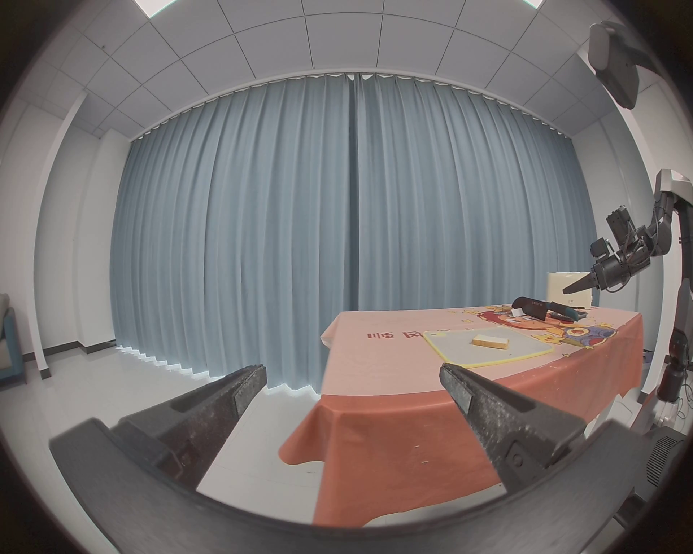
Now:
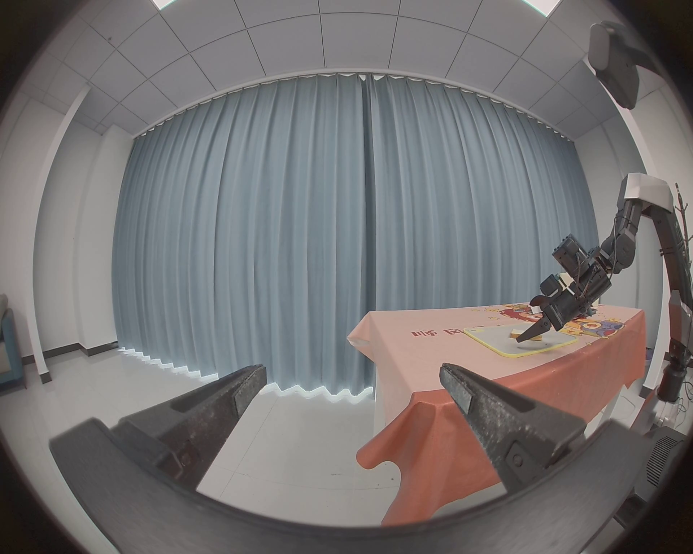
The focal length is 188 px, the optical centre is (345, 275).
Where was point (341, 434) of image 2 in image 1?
hidden
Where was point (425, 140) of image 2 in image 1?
[412, 138]
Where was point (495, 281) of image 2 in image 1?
[485, 281]
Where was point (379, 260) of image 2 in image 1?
[362, 260]
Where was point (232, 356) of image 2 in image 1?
[222, 354]
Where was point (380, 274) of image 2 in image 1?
[363, 274]
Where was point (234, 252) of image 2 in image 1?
[222, 253]
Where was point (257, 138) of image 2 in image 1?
[246, 141]
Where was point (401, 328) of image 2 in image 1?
[361, 329]
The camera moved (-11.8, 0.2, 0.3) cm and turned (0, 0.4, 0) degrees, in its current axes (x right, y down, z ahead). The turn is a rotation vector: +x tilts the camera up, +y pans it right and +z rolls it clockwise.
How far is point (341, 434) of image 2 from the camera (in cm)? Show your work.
Match in image 1: hidden, so can't triangulate
Estimated depth ≈ 88.8 cm
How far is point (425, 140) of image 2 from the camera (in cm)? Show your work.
Match in image 1: (412, 138)
Lens distortion: too large to triangulate
Estimated depth ≈ 125.4 cm
